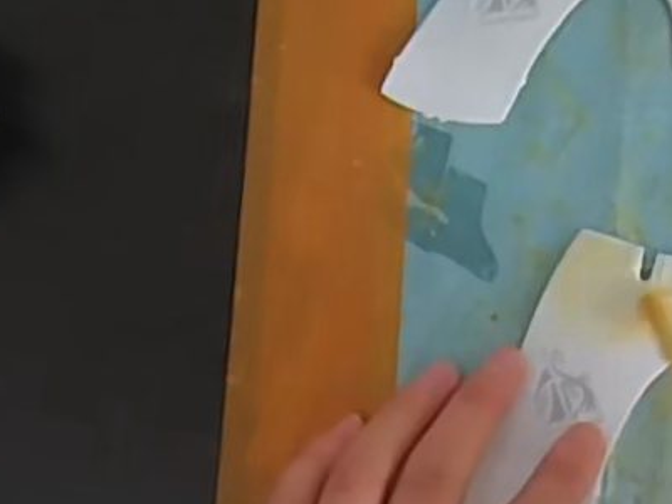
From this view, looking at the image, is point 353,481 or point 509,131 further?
point 509,131

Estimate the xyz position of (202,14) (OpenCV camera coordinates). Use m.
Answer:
(-0.044, -0.081, 0.351)

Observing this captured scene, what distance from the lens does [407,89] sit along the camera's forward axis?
310mm

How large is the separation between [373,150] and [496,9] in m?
0.059

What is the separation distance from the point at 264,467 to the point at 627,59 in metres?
0.168

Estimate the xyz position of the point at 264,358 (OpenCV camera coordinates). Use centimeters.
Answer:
(-2.1, 3.2, 30.4)

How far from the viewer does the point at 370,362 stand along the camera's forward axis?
301 millimetres

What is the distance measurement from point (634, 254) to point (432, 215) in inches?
2.48

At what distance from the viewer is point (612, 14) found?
0.998 feet

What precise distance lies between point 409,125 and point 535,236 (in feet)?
0.173

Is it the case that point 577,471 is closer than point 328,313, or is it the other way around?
point 577,471

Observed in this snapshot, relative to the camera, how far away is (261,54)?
1.052 ft

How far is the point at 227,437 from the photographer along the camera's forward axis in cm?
30.4

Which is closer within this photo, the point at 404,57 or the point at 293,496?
the point at 293,496

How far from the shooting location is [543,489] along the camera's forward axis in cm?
26.8

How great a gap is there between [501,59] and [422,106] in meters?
0.029

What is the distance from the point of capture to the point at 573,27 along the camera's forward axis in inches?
12.01

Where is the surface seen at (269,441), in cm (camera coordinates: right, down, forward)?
(-1.9, 5.7, 30.2)

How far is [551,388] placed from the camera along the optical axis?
29.0 centimetres

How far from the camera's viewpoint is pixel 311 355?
30.2 centimetres

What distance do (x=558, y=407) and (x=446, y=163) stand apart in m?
0.083
